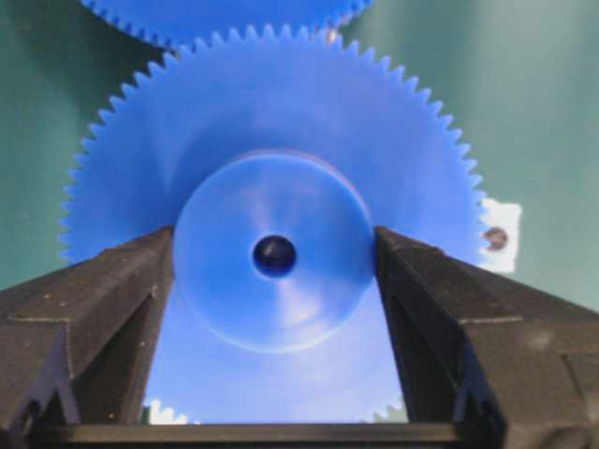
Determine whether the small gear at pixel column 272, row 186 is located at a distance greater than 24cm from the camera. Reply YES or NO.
NO
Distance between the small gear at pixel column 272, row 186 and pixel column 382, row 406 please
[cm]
7.8cm
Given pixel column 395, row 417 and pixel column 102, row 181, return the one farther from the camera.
pixel column 395, row 417
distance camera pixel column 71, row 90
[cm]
24.8cm
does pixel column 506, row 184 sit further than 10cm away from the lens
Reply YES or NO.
YES
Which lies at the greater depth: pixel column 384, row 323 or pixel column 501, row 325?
pixel column 384, row 323
